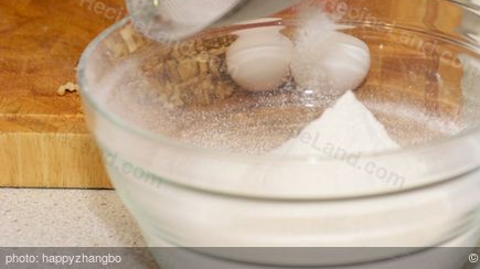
The actual distance between the white egg at <331, 63> and the clear glass bowl rim at <308, 158> is close to 20.9 cm.
Seen from the camera, the white egg at <331, 63> lies at a depth of 93.8 cm.
The estimated distance from the spot at pixel <231, 66> to the spot at pixel <108, 210> is 12.3 cm.
Measured from the camera, the clear glass bowl rim at <308, 158> is 73.5 cm away.
The distance from the spot at pixel <364, 84> to the spot at pixel <192, 133> is 12.8 cm.
